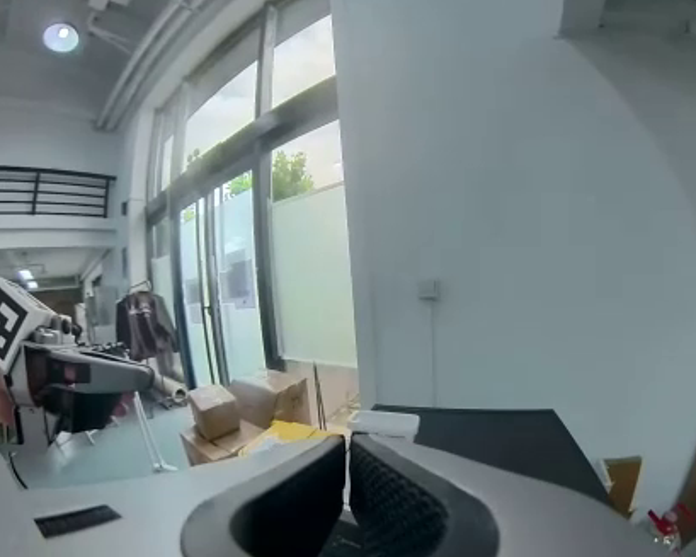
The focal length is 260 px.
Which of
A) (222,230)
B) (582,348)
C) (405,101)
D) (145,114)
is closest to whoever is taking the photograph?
(582,348)

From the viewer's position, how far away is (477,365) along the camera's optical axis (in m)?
0.986

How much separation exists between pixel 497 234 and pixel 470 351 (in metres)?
0.500

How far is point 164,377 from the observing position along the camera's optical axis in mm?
2692

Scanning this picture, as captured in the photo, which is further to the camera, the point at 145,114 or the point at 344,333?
the point at 145,114

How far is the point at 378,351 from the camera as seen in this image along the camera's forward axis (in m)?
1.209

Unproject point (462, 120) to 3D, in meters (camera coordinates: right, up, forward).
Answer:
(0.502, 0.714, 1.016)

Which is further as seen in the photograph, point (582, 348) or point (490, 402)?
point (490, 402)

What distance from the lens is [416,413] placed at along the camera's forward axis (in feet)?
2.467

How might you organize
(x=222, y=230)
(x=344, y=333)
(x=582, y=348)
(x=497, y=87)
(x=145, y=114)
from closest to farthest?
(x=582, y=348), (x=497, y=87), (x=344, y=333), (x=222, y=230), (x=145, y=114)

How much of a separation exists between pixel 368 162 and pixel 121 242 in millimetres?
3957

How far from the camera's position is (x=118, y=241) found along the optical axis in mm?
3225

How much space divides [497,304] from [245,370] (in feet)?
6.944

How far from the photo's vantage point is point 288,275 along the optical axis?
1.919 meters

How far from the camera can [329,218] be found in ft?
5.679

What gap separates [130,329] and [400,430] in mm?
3113

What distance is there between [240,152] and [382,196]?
1664mm

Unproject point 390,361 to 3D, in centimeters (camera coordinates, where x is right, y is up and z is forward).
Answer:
(20.4, -39.7, 117.9)

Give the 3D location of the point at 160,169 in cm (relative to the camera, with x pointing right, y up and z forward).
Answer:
(-269.1, 163.2, 315.3)

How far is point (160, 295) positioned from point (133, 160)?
2.082 meters

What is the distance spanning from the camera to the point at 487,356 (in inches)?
38.06

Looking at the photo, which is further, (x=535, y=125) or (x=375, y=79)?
(x=375, y=79)

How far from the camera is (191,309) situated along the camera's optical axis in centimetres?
262.4
